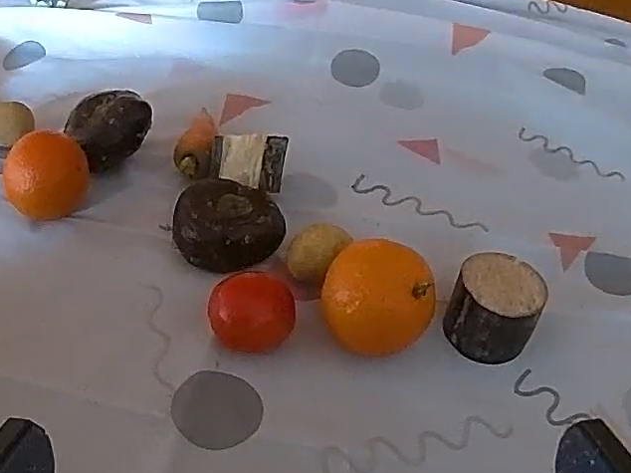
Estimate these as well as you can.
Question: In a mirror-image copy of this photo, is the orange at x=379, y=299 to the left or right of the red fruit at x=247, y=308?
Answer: left

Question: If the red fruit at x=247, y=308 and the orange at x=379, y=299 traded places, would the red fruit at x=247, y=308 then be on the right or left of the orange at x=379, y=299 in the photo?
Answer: right

